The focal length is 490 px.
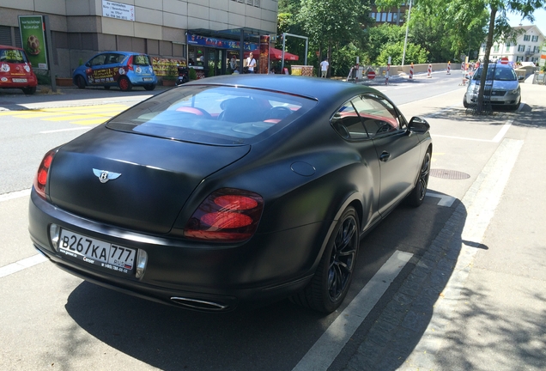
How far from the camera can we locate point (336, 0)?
37938 mm

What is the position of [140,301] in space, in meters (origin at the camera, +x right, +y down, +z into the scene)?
(-0.93, 0.81, 3.40)

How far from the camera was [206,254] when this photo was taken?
2.53 meters

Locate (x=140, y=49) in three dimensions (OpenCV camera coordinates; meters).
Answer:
(-8.06, -8.27, 29.66)

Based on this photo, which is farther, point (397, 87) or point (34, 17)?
point (397, 87)

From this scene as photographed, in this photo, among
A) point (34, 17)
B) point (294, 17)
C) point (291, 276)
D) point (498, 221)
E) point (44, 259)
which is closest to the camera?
point (291, 276)

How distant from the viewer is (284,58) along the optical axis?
1559 inches

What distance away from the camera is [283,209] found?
2.71m

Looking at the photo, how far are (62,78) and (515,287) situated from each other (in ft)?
79.4

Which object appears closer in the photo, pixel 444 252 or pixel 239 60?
pixel 444 252

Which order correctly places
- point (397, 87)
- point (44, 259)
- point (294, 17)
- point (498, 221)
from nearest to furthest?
point (44, 259), point (498, 221), point (397, 87), point (294, 17)

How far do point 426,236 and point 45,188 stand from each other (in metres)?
3.65

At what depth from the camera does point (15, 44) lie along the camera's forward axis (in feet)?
81.6

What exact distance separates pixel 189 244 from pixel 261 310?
1045mm

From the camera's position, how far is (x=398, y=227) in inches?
209

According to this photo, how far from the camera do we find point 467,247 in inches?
191

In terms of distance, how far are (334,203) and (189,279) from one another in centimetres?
107

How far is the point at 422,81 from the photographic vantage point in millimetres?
45562

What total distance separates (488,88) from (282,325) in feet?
57.1

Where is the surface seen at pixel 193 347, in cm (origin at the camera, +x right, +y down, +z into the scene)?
(-47, 96, 290)

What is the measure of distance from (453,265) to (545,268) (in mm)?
842

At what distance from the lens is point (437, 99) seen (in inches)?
981
